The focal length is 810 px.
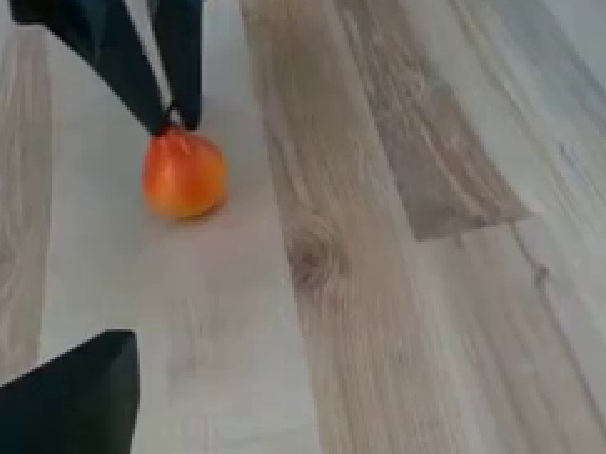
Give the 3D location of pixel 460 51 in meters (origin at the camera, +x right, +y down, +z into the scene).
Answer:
(0.065, -0.073, 0.335)

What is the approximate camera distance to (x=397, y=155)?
0.300 m

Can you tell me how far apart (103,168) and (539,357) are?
0.183 m

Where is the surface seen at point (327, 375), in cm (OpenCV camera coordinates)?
(0.7, 4.4, 24.2)

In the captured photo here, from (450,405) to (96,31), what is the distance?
159mm

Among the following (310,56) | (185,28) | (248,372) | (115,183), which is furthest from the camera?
(310,56)

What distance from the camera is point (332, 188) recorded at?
29.4 cm

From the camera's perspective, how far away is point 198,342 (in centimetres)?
25.7

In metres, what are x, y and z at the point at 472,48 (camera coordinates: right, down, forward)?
(0.070, -0.074, 0.335)

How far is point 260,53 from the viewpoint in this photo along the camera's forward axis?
0.356 meters

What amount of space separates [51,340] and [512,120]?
0.598 ft

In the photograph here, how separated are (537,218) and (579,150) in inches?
1.43

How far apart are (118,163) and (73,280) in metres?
0.059

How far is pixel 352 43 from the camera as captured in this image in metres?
0.351

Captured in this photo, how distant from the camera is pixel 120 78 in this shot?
0.860 feet

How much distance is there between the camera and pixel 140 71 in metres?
0.263

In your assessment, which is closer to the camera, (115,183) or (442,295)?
(442,295)

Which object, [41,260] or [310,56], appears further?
[310,56]

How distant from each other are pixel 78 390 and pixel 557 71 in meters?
0.273

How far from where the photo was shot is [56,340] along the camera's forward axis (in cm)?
26.7

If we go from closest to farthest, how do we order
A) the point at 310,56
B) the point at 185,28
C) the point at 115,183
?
1. the point at 185,28
2. the point at 115,183
3. the point at 310,56

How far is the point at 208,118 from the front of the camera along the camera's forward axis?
1.091 ft

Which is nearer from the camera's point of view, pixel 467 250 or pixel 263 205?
pixel 467 250
